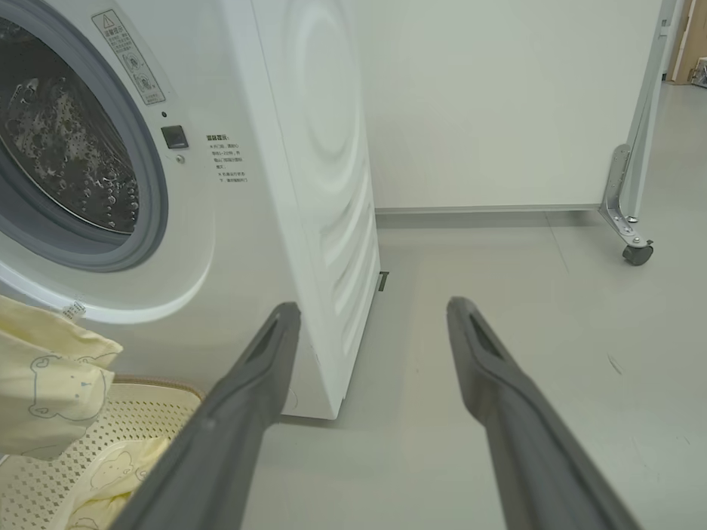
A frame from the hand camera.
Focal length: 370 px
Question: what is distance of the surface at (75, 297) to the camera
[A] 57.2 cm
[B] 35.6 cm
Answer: A

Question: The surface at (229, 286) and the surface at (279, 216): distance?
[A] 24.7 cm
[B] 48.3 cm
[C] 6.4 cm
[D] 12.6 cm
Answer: D

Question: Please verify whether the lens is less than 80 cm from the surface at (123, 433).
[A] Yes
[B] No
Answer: A

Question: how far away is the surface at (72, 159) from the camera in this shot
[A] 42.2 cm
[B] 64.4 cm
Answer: B

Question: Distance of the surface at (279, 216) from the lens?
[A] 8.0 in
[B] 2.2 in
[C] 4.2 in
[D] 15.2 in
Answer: D

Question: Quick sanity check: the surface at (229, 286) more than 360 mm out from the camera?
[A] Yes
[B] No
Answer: A

